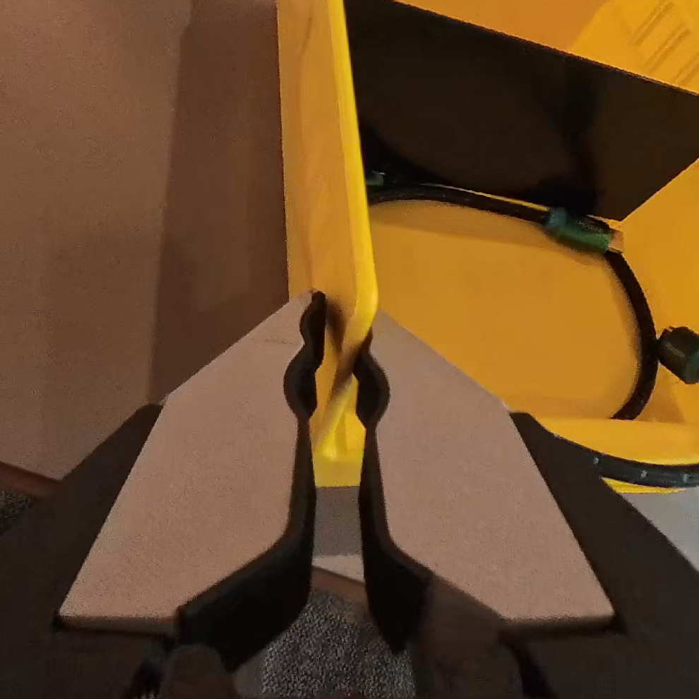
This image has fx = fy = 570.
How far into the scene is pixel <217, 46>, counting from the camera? 28.4 centimetres
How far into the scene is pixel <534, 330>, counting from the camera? 25.7 centimetres
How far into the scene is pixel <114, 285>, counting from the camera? 20.5 centimetres
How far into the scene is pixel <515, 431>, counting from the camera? 9.2 centimetres
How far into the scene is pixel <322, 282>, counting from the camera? 14.7 centimetres
